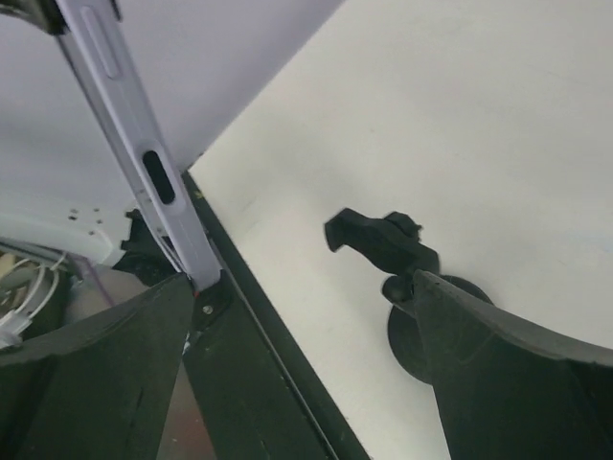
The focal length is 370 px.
1. So how far away from us is point x=477, y=242 in this picture? Report lengths in mm. Reply in plain English.
Approximately 403 millimeters.
2. Which of these two is further from the camera: point x=247, y=124, point x=510, y=124? Reply in plain English.
Probably point x=247, y=124.
3. In terms of distance from the camera, by what margin does point x=238, y=45 exceed point x=455, y=192? Report lengths in mm. Reply in plain English.
Point x=238, y=45 sits 299 millimeters further back.
4. Let me know how far beyond point x=361, y=357 point x=271, y=90 sits along the viewing direction. Report lengths in mm. Reply in plain English.
299 millimeters, approximately.
5. distance from point x=271, y=90 to point x=361, y=357? Report lengths in mm. Reply in plain English.
Estimated: 529 millimeters.
6. How far is it from point x=238, y=45 over to point x=477, y=242? Report lengths in mm. Reply in plain English.
roughly 603 millimeters
